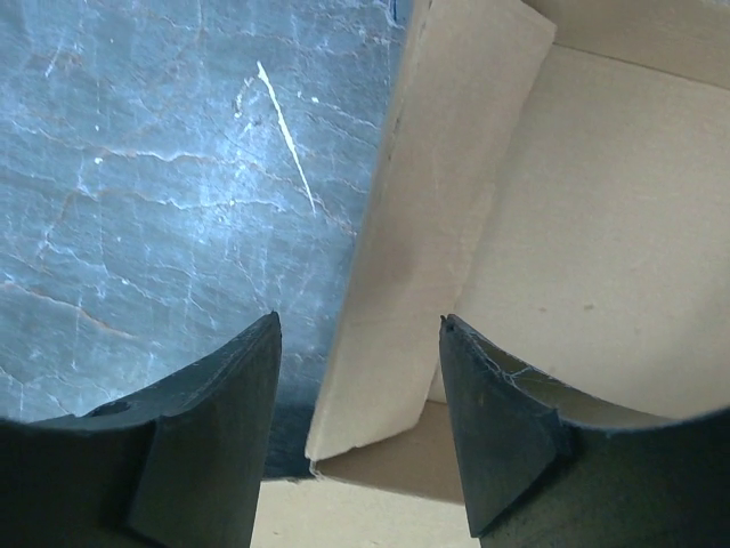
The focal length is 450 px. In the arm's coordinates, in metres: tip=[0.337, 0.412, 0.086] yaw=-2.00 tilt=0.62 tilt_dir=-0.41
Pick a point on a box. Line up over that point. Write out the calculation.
Box: pixel (549, 208)
Spot straight below the gripper: (360, 314)
Error right in the picture ≈ 0.086 m
Error up in the picture ≈ 0.031 m
Picture right, in the arm's axes = (cos(yaw), sin(yaw)) = (cos(-2.00), sin(-2.00)) = (-0.416, -0.909)
Picture up, in the arm's axes = (-sin(yaw), cos(yaw)) = (0.909, -0.416)
Move = error right * picture right + error up * picture up = 0.086 * (-0.416, -0.909) + 0.031 * (0.909, -0.416) = (-0.008, -0.091) m
Goal = tip + move = (0.337, 0.412) + (-0.008, -0.091) = (0.329, 0.321) m
Distance to move = sqrt((-0.008)^2 + (-0.091)^2) = 0.091 m
Lined up before the move (within 0.02 m)? 0.091 >= 0.02, so no
